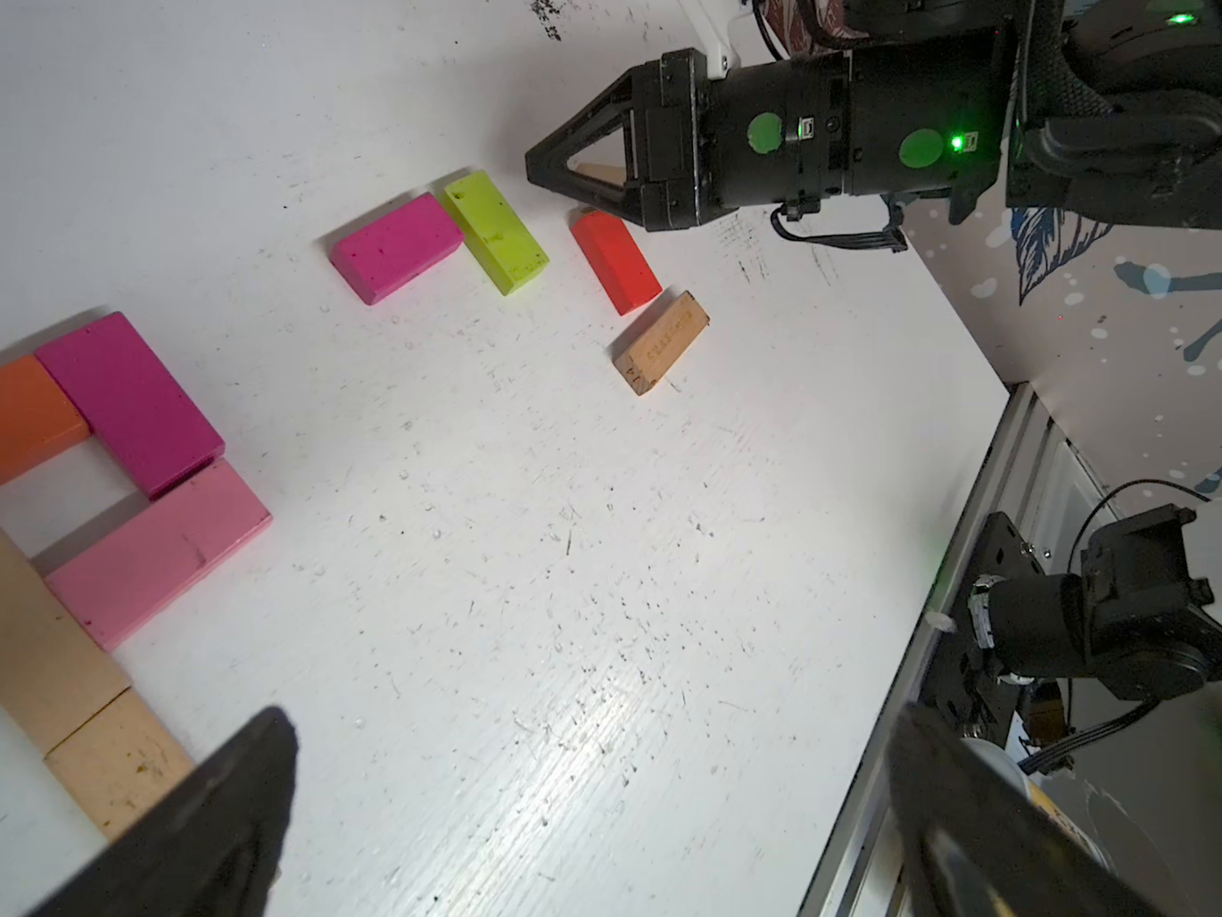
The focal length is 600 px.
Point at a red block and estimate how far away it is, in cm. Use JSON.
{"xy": [623, 258], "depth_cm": 36.8}
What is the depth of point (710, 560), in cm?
34.4
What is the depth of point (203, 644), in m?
0.214
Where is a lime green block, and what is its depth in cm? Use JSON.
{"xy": [499, 239], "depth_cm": 32.1}
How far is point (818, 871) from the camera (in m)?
0.321
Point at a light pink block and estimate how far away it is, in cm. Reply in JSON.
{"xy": [136, 570], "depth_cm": 19.9}
